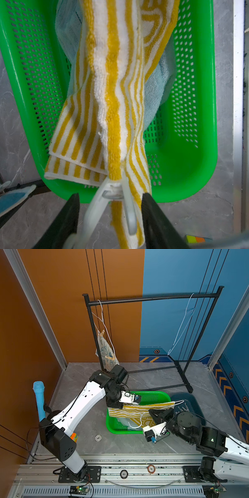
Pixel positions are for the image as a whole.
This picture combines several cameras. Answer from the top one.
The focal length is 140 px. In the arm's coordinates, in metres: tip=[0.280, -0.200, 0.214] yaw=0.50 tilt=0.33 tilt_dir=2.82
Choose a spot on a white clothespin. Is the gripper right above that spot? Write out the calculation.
White clothespin: at (110, 194)
Going straight down, the gripper lands at: (112, 197)
Error right in the picture ≈ -0.002 m
Error up in the picture ≈ 0.001 m
Picture right, in the arm's axes = (cos(yaw), sin(yaw)) = (cos(0.50), sin(0.50)) = (0.878, 0.479)
Picture up, in the arm's axes = (-sin(yaw), cos(yaw)) = (-0.479, 0.878)
Move = error right * picture right + error up * picture up = -0.002 * (0.878, 0.479) + 0.001 * (-0.479, 0.878) = (-0.002, 0.000) m
Target = tip + move = (0.280, -0.200) + (-0.002, 0.000) = (0.278, -0.200) m
Length of the move = sqrt((-0.002)^2 + 0.000^2) = 0.002 m
Lined up (within 0.02 m)? 0.002 < 0.02, so yes
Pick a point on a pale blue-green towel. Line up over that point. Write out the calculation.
Pale blue-green towel: at (156, 86)
Going straight down, the gripper lands at: (112, 197)
Error right in the picture ≈ 0.035 m
Error up in the picture ≈ 0.072 m
Picture right, in the arm's axes = (cos(yaw), sin(yaw)) = (cos(0.50), sin(0.50)) = (0.878, 0.479)
Picture up, in the arm's axes = (-sin(yaw), cos(yaw)) = (-0.479, 0.878)
Move = error right * picture right + error up * picture up = 0.035 * (0.878, 0.479) + 0.072 * (-0.479, 0.878) = (-0.004, 0.080) m
Target = tip + move = (0.280, -0.200) + (-0.004, 0.080) = (0.276, -0.120) m
Length of the move = sqrt((-0.004)^2 + 0.080^2) = 0.080 m
Lined up to begin with (within 0.02 m)? 0.080 >= 0.02, so no
